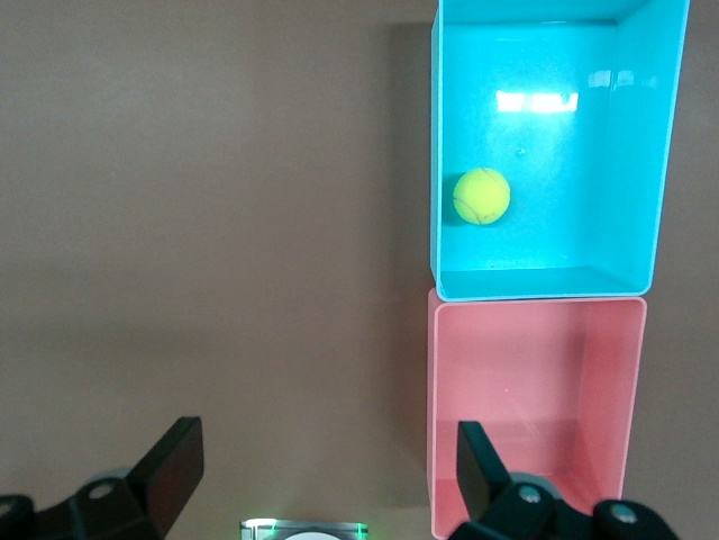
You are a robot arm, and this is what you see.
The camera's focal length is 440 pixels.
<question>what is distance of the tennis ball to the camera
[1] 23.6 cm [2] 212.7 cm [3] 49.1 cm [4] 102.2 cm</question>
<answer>[3]</answer>
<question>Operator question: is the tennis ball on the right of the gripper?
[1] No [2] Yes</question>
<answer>[2]</answer>
